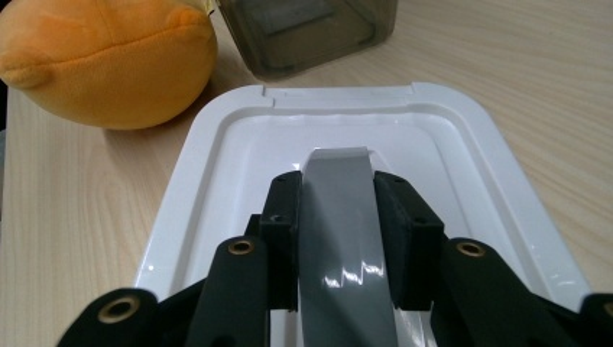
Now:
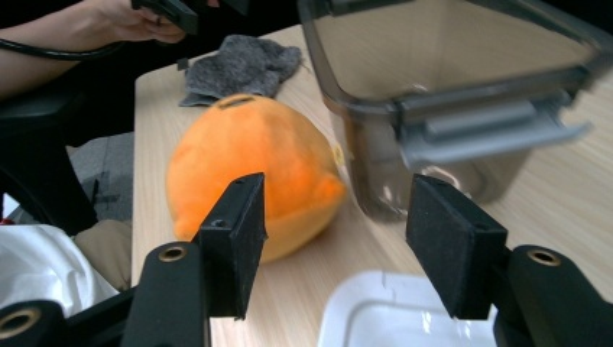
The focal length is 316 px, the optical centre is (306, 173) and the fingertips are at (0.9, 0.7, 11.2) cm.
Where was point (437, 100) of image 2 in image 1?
out of view
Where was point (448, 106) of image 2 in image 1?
out of view
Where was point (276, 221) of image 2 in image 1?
[124, 49]
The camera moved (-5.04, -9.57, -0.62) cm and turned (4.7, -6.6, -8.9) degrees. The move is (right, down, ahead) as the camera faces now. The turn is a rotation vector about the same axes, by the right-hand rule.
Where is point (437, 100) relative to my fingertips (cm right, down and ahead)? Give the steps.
Same point in image 1: out of view, so can't triangulate
Depth by eye ≈ 16.0 cm
Right of the camera = (x - centre x) × depth / focal length = (437 - 306) × 16.0 / 316 = 6.6 cm
Down from the camera = (y - centre y) × depth / focal length = (100 - 173) × 16.0 / 316 = -3.7 cm
Offset = (right, down, depth) - fingertips = (6.6, -3.7, 16.0) - (0.9, 0.7, 11.2) = (5.7, -4.4, 4.8) cm
If I closed now, would that point be between the fingertips? no
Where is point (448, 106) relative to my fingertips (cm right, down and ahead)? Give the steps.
Same point in image 1: out of view, so can't triangulate
Depth by eye ≈ 16.1 cm
Right of the camera = (x - centre x) × depth / focal length = (448 - 306) × 16.1 / 316 = 7.2 cm
Down from the camera = (y - centre y) × depth / focal length = (106 - 173) × 16.1 / 316 = -3.4 cm
Offset = (right, down, depth) - fingertips = (7.2, -3.4, 16.1) - (0.9, 0.7, 11.2) = (6.3, -4.1, 4.9) cm
If I closed now, would that point be between the fingertips? no
